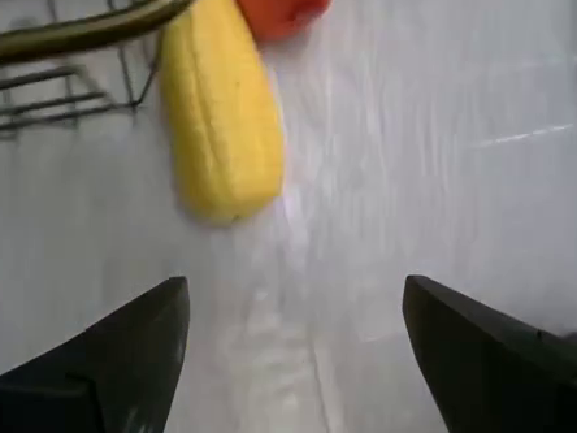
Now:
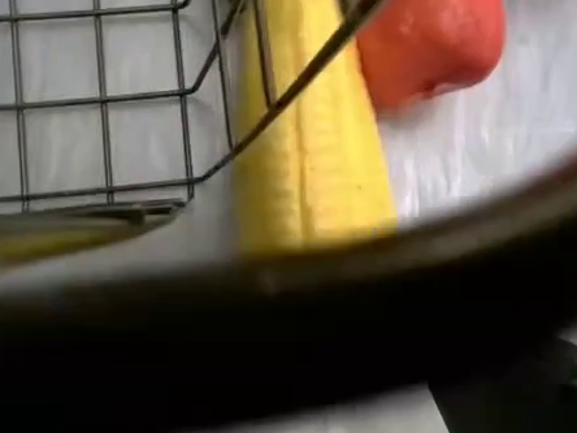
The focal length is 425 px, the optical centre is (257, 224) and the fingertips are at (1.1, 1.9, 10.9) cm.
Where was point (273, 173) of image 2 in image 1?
[182, 85]
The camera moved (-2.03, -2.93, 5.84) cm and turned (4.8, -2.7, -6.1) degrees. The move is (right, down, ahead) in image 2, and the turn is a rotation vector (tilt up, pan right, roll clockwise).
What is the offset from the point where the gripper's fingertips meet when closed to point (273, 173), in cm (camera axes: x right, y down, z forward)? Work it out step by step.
Match in image 1: (182, 85)
Lens distortion: small
Corrected for the turn = (182, 85) rotated by (-4.8, 2.7, 6.1) degrees = (217, 118)
Disparity in x = 217 − 273 = -56 px
Pixels from centre = 217 − 257 = -40 px
Depth = (focal length × move right − pixels from centre × move ahead) / disparity = (425 × (-2.03) − (-40) × 5.84) / (-56) = (-862.75 − (-233.6)) / (-56) = -629.15 / (-56) = 11.2 cm
Right of the camera = (x − centre x) × depth / focal length = (273 − 257) × 11.2 / 425 = 0.4 cm
Down from the camera = (y − centre y) × depth / focal length = (173 − 224) × 11.2 / 425 = -1.3 cm
From the fingertips = (right, down, depth) − fingertips = (0.4, -1.3, 11.2) − (1.1, 1.9, 10.9) = (-0.7, -3.2, 0.3) cm
Between the fingers? no
